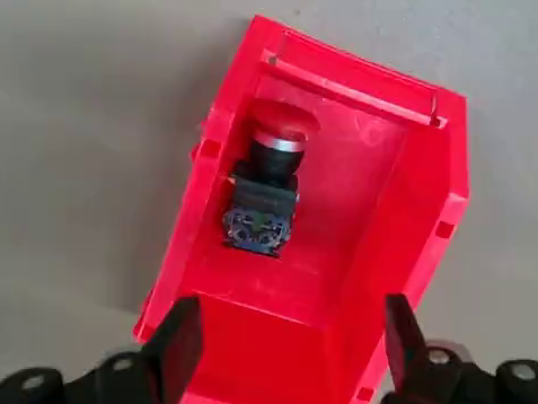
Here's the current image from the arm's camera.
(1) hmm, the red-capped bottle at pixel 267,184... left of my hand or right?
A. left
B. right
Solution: A. left
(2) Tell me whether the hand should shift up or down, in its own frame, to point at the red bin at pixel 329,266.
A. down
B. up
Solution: A. down
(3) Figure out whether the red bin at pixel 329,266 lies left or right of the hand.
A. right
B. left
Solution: A. right
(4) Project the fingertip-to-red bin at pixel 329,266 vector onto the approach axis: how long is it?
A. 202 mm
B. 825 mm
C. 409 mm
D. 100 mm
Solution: D. 100 mm
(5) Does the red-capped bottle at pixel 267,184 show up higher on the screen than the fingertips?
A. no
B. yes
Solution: B. yes
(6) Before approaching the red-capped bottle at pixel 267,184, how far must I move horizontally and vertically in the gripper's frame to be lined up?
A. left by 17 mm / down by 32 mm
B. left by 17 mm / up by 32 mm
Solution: B. left by 17 mm / up by 32 mm
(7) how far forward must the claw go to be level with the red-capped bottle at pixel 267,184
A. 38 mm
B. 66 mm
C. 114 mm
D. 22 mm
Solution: B. 66 mm
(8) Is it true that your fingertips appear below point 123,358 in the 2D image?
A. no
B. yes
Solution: A. no
